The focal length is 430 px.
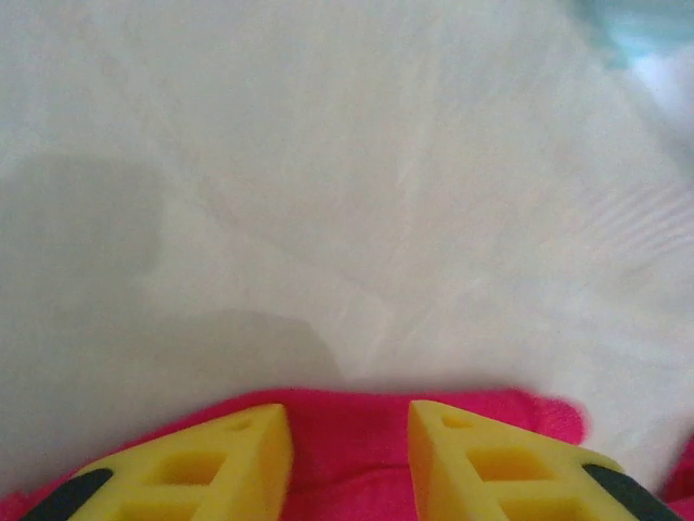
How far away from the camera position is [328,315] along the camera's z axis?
9.6 cm

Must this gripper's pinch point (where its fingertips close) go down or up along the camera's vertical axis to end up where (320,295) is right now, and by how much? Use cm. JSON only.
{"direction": "up", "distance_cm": 2.8}

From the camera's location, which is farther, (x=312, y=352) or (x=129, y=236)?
(x=312, y=352)

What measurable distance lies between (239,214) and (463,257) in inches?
2.48

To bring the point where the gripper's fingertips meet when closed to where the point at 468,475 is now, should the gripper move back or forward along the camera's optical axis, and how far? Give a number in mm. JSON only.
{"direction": "back", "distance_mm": 32}

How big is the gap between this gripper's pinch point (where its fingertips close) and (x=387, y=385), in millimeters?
18

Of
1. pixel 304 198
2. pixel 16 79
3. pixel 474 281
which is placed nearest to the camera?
pixel 16 79

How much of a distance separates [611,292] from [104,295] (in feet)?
0.541

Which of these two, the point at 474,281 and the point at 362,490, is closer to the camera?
the point at 362,490

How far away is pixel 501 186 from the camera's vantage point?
12.1 centimetres

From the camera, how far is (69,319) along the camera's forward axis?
0.070m

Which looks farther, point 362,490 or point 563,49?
point 563,49

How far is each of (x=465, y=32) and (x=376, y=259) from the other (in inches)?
2.52

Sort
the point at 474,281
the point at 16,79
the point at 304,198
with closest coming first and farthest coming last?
the point at 16,79 → the point at 304,198 → the point at 474,281

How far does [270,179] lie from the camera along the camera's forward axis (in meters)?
0.086

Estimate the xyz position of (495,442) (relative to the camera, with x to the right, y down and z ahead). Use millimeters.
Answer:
(26, 30, 71)

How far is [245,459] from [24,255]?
4.7 cm

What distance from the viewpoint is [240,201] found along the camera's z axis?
83 mm

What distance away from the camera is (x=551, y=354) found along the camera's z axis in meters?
0.141

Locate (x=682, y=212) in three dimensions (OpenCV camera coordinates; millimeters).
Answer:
(147, -21, 181)

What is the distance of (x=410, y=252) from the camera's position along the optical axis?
0.349 feet

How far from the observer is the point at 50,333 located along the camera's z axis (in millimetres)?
69

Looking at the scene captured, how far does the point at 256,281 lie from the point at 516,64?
96 millimetres

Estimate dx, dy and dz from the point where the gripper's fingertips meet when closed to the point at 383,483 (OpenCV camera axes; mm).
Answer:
(9, 17, 7)

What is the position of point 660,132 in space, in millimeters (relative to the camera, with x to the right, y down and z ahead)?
(126, -51, 165)

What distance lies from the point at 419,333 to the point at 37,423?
8.2 cm

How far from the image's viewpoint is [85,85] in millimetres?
69
